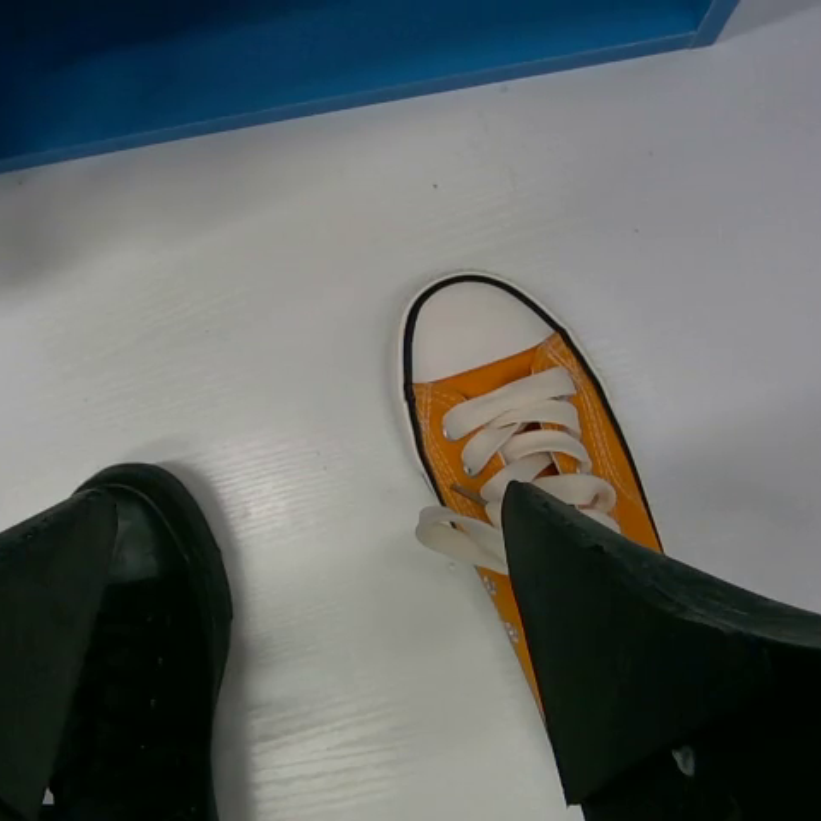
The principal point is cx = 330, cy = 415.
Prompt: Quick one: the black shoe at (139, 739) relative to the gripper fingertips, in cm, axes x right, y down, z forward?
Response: -7.1, 11.1, 12.0

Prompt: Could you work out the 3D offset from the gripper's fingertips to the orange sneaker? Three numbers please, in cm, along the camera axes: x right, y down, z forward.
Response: 7.3, -2.3, 10.9

